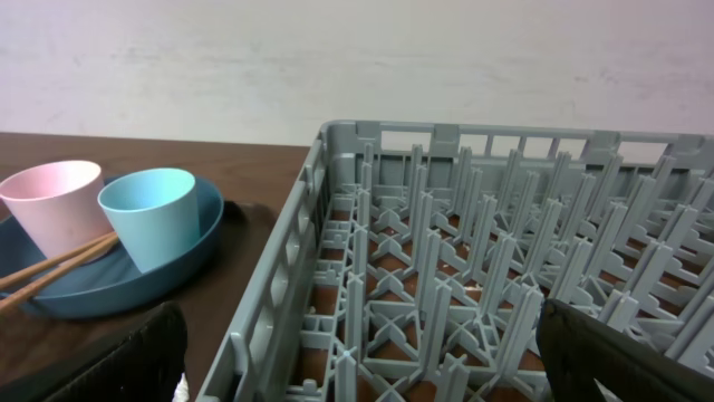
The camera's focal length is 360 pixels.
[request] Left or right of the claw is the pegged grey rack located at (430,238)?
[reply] Right
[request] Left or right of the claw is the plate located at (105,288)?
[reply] Left
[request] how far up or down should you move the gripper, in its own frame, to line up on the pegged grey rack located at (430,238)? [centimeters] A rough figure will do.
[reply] Down by 6cm
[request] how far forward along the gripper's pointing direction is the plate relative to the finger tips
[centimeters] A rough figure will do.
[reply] Around 14cm
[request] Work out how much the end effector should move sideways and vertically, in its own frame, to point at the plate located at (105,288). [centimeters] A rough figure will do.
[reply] Left by 19cm and down by 10cm
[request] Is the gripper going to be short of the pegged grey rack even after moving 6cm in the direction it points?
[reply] Yes
